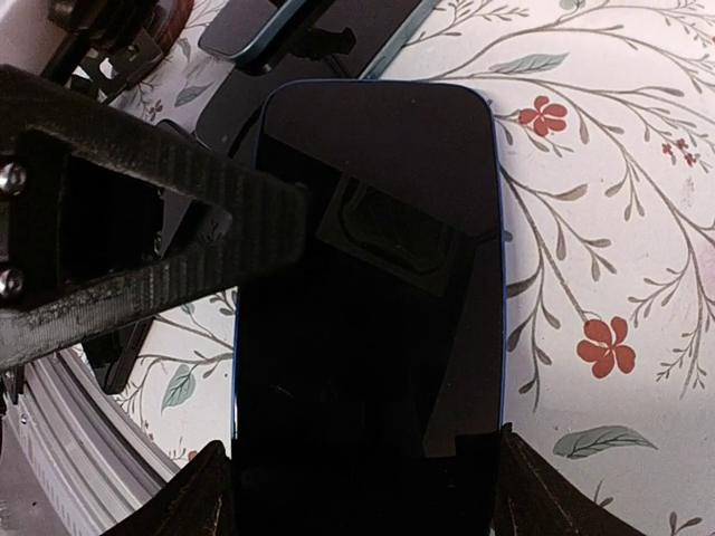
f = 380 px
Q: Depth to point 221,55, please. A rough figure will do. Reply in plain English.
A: Maybe 15 cm.
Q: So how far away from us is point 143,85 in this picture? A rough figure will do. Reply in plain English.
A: Looks like 22 cm.
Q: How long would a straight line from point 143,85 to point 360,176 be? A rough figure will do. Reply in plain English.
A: Around 21 cm, point to point.
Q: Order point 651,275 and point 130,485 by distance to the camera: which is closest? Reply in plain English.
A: It looks like point 651,275 is nearer.
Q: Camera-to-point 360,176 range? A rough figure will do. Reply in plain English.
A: About 10 cm from the camera.
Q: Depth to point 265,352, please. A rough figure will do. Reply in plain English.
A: The depth is 10 cm.
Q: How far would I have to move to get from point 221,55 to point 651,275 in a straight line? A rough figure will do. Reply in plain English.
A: roughly 19 cm
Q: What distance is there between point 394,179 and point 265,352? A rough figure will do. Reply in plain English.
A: 6 cm or so.
